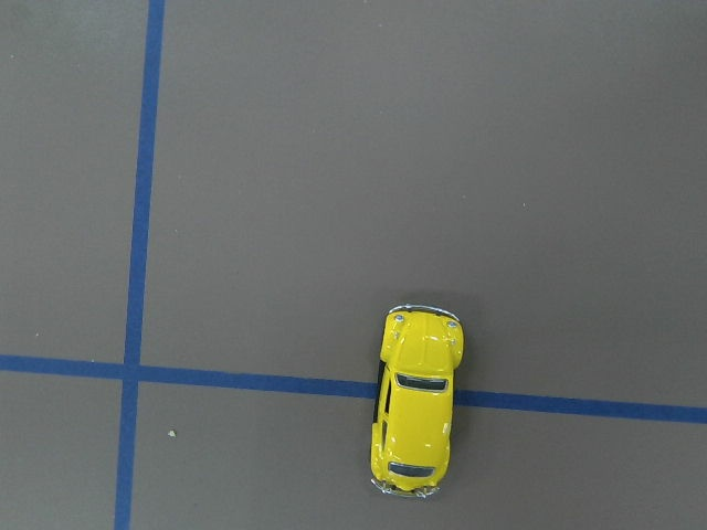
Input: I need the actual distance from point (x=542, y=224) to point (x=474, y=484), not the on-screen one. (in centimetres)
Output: The distance is about 17.0 cm.
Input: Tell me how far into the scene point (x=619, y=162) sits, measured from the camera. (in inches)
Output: I'd estimate 12.7 in.
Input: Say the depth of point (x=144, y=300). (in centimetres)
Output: Point (x=144, y=300) sits about 32.5 cm away.
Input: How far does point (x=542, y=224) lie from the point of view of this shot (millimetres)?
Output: Around 323 mm.
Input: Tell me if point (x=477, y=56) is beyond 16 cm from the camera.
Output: yes
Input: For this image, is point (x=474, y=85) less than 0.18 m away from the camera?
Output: no
